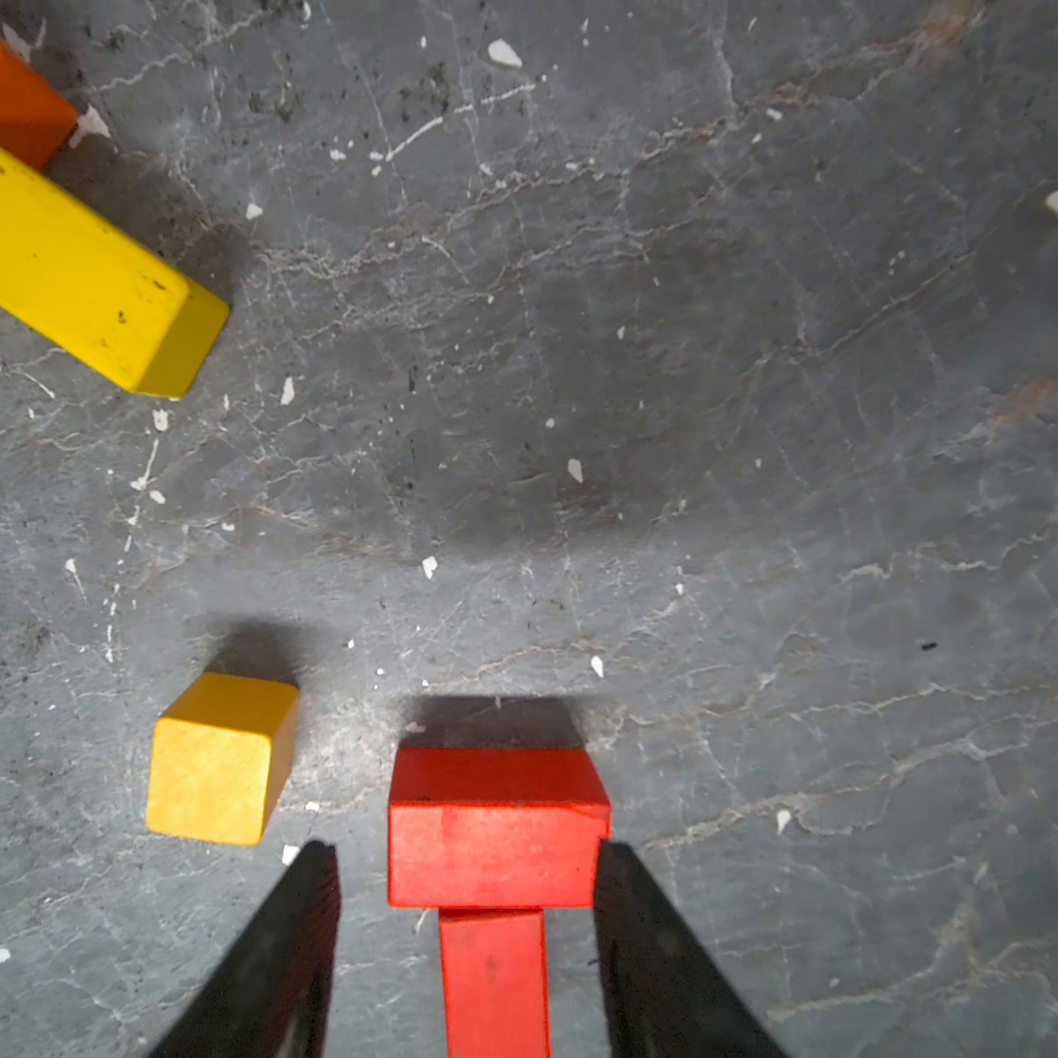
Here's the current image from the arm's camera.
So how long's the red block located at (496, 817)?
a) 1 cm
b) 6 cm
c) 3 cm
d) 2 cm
b)
